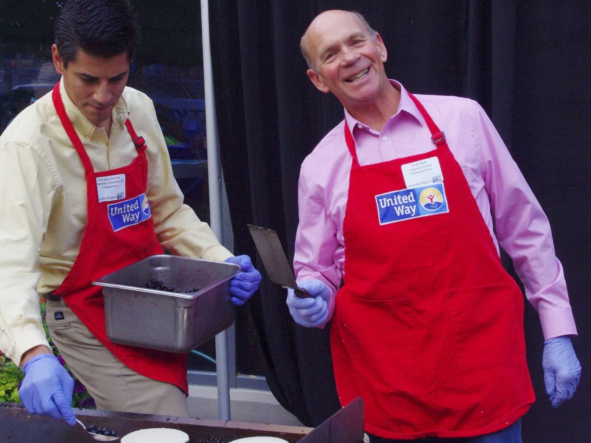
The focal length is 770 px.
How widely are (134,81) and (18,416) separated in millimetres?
2239

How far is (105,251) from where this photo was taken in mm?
2153

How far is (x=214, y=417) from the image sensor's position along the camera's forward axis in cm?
382

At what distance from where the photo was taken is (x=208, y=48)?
3.14 metres

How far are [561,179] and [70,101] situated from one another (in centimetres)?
183

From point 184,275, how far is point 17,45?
7.68 feet

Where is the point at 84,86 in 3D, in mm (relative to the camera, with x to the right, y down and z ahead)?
(-563, -361, 2039)

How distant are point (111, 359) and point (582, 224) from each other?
1.82 m

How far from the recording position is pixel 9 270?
183 centimetres

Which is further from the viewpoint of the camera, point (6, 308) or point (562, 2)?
point (562, 2)

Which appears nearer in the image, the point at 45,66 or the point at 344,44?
the point at 344,44

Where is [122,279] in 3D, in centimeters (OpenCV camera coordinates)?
(-50, 17, 218)

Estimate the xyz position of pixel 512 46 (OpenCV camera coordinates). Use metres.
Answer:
(0.78, -0.63, 2.76)

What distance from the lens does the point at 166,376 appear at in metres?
2.21

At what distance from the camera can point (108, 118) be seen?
7.21ft

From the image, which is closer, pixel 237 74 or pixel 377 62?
pixel 377 62

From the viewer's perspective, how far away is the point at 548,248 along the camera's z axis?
206cm

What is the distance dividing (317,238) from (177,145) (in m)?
1.89

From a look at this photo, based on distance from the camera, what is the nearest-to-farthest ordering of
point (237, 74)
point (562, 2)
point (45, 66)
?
point (562, 2)
point (237, 74)
point (45, 66)

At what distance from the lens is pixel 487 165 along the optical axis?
6.72 feet

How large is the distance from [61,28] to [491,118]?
5.17 ft

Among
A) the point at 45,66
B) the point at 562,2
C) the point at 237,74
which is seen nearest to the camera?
the point at 562,2

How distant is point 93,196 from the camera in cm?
211
